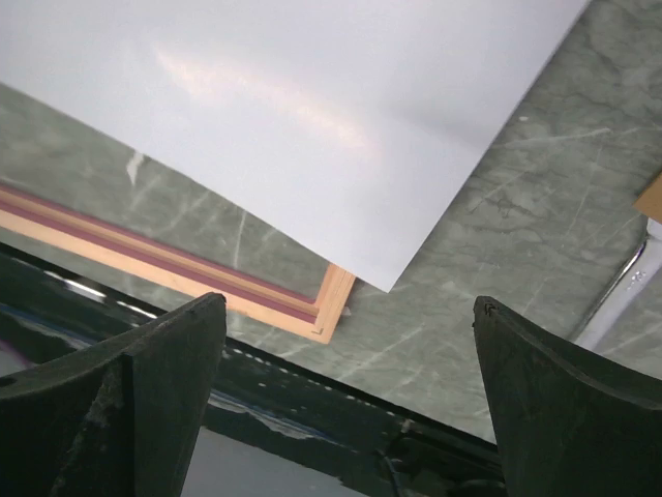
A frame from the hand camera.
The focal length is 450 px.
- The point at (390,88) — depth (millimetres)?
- 249 mm.
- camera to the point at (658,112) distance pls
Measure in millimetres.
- 226 mm.
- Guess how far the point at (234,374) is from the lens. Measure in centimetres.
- 40.1 cm.
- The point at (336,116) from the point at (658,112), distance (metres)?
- 0.177 m.
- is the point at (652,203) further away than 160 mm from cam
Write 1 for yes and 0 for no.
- 1
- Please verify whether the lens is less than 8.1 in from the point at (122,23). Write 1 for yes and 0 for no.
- 0
